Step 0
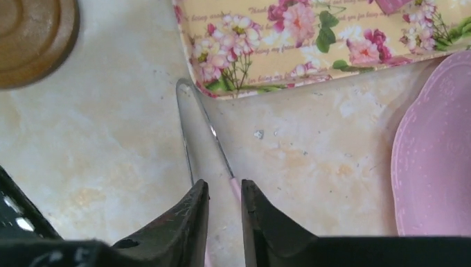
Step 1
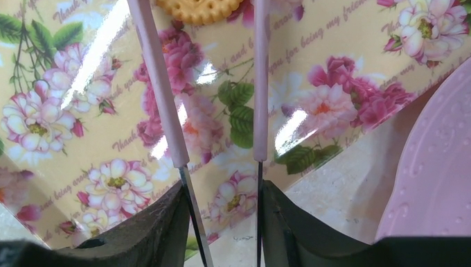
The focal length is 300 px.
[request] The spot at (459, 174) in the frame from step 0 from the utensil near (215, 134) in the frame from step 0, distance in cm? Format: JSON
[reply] {"answer_cm": 24.5}
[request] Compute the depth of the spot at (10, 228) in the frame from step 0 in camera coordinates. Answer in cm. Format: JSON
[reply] {"answer_cm": 20.3}
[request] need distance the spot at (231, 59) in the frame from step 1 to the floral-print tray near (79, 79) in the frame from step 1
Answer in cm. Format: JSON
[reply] {"answer_cm": 8.0}
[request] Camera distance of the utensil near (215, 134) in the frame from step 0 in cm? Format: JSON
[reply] {"answer_cm": 24.2}
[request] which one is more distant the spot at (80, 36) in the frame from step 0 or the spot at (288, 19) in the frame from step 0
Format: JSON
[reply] {"answer": "spot at (288, 19) in the frame from step 0"}
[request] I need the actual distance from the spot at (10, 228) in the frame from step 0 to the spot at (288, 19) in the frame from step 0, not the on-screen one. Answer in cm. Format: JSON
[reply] {"answer_cm": 26.6}
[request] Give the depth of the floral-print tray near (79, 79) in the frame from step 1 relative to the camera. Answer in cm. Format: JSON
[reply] {"answer_cm": 15.6}
